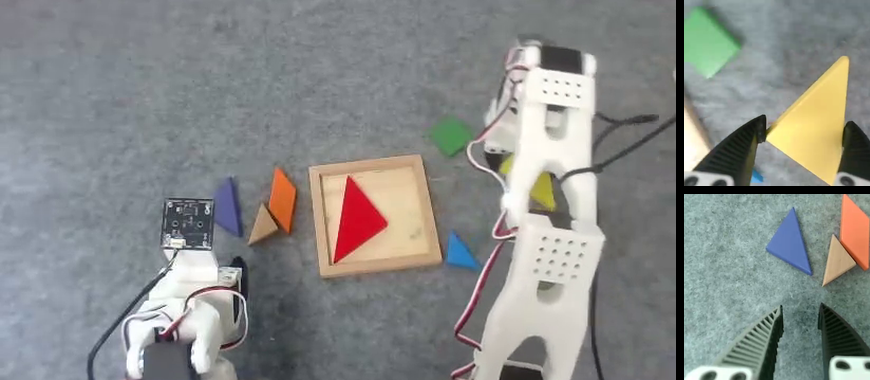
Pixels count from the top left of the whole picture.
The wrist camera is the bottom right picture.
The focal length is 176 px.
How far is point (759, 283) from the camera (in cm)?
16.1
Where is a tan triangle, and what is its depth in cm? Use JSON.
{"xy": [837, 261], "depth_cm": 15.6}
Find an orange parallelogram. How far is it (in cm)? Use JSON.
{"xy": [855, 230], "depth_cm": 16.3}
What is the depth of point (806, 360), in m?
0.151
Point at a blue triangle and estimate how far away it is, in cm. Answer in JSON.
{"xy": [789, 242], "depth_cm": 16.1}
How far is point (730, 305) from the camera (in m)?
0.157
